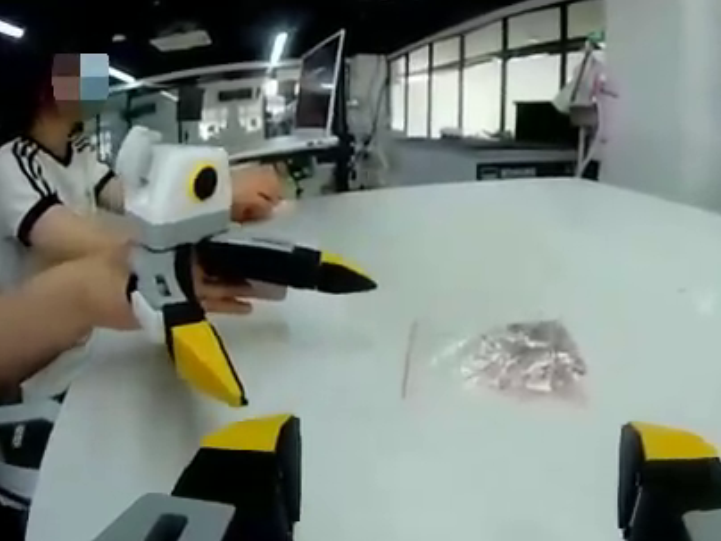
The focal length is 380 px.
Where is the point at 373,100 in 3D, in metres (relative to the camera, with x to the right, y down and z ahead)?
(0.112, -2.468, 5.130)

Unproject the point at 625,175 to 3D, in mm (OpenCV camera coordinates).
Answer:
(1896, -690, 2175)

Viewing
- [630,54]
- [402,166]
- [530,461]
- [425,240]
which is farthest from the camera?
[402,166]

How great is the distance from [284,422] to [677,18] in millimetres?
2988

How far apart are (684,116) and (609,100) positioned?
2.006 ft

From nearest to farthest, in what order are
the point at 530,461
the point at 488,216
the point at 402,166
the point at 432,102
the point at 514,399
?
the point at 530,461 → the point at 514,399 → the point at 488,216 → the point at 402,166 → the point at 432,102

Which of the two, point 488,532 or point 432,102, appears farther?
point 432,102

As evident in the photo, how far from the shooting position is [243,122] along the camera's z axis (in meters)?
5.233

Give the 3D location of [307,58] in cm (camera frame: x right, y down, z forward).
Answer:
(-17.3, -57.3, 91.5)

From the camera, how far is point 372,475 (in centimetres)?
17.6

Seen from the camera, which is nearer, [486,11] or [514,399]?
[514,399]

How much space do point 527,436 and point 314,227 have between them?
1.644 ft

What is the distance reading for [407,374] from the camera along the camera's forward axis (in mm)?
256

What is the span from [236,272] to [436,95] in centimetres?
531.0

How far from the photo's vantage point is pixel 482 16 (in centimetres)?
371.6

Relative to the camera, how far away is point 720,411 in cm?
15.0

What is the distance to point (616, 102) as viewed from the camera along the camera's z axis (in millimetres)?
2077

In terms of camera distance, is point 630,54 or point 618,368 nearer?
point 618,368

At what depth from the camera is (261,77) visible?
513.9 centimetres

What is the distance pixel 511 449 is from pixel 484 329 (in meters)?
0.132

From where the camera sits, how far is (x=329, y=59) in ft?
2.527

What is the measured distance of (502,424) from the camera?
19.8 cm

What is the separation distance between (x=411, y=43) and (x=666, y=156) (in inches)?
169.71
